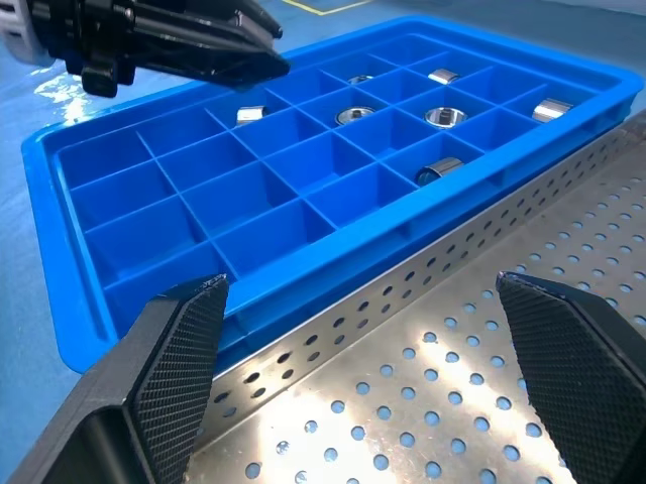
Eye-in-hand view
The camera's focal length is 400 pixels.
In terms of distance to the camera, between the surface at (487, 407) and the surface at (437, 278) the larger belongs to the surface at (437, 278).
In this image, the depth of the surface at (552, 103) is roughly 30 centimetres.
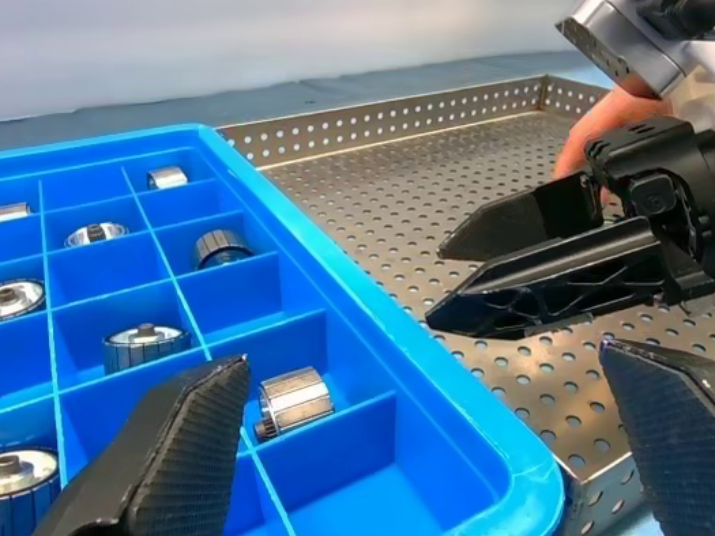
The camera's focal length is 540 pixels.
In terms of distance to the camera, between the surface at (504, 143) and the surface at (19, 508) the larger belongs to the surface at (504, 143).
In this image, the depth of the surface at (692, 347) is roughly 27 centimetres.
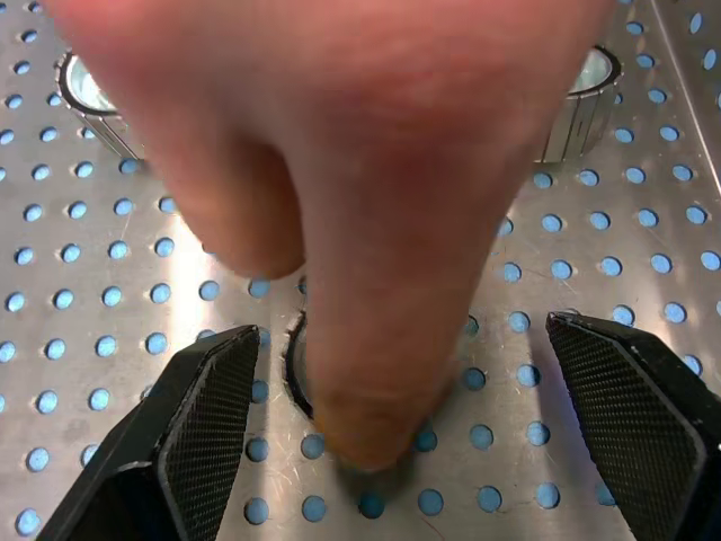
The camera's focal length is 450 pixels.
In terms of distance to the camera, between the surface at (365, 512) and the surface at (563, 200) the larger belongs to the surface at (563, 200).
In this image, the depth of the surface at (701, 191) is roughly 13 centimetres.
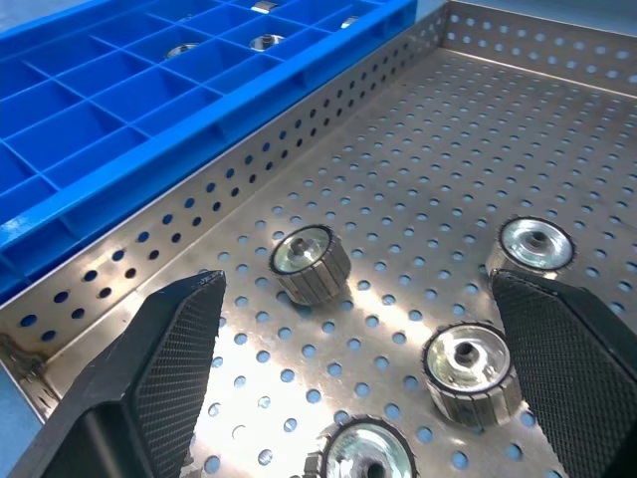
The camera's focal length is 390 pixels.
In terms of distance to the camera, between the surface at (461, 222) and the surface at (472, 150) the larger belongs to the surface at (472, 150).
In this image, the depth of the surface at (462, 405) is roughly 15 centimetres.
